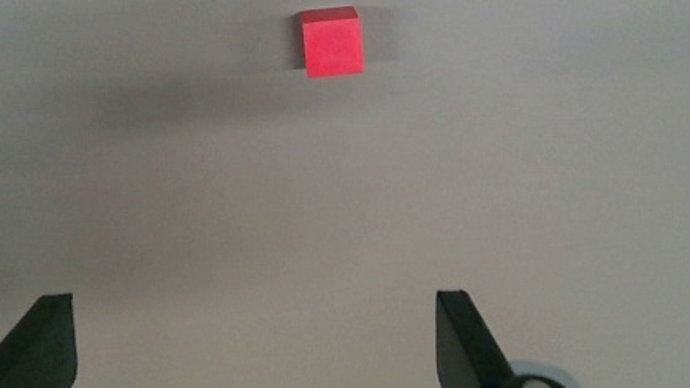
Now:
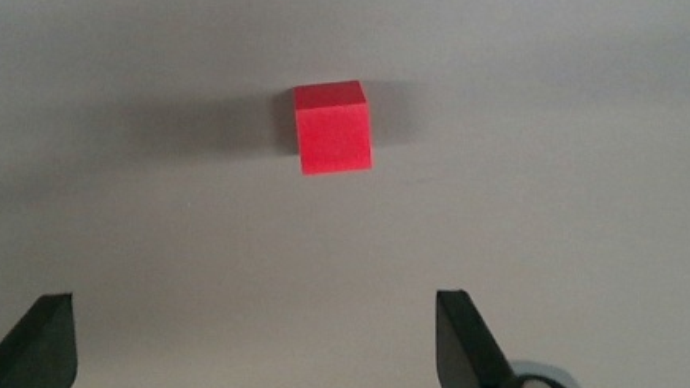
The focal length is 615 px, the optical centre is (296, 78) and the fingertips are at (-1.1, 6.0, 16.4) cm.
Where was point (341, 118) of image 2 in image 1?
[338, 30]
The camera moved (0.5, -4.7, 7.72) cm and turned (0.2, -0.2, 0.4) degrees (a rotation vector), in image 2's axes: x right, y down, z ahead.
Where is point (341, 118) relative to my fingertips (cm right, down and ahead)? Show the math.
Match in image 1: (338, 30)
Lens distortion: small
With the camera's turn undone = (338, 30) rotated by (-0.2, 0.2, -0.4) degrees = (340, 32)
Disparity in y = 32 - 118 = -86 px
Pixels from centre = 32 - 78 = -46 px
Depth = (focal length × move down - pixels from centre × move ahead) / disparity = (615 × (-4.7) - (-46) × 7.72) / (-86) = (-2890.5 - (-355.12)) / (-86) = -2535.38 / (-86) = 29.5 cm
Right of the camera = (x - centre x) × depth / focal length = (341 - 296) × 29.5 / 615 = 2.2 cm
Down from the camera = (y - centre y) × depth / focal length = (118 - 78) × 29.5 / 615 = 1.9 cm
From the fingertips = (right, down, depth) - fingertips = (2.2, 1.9, 29.5) - (-1.1, 6.0, 16.4) = (3.3, -4.1, 13.1) cm
Between the fingers? no
